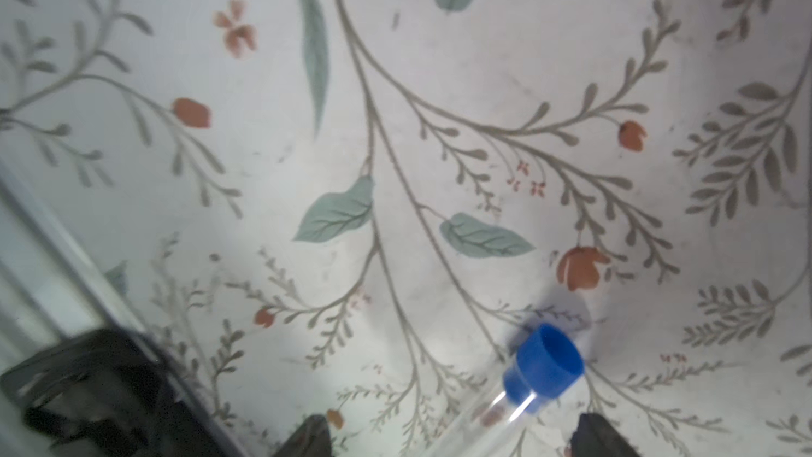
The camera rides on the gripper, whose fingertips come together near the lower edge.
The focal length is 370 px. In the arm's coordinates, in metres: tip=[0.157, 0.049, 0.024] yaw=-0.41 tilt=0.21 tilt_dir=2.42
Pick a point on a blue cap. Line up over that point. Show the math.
Blue cap: at (545, 370)
Where the gripper would land: (469, 369)
Gap right in the image ≈ 0.021 m
Gap up in the image ≈ 0.016 m
Image right, in the arm's axes = (cos(yaw), sin(yaw)) = (cos(-0.41), sin(-0.41)) = (0.917, -0.399)
Image up, in the arm's axes = (-sin(yaw), cos(yaw)) = (0.399, 0.917)
Move = gap right × image right + gap up × image up = 0.021 × (0.917, -0.399) + 0.016 × (0.399, 0.917) = (0.026, 0.006) m
Target = tip + move = (0.157, 0.049) + (0.026, 0.006) = (0.183, 0.055) m
Length of the move = √(0.026² + 0.006²) = 0.027 m
Lined up before the move (within 0.02 m)? 0.027 ≥ 0.02, so no
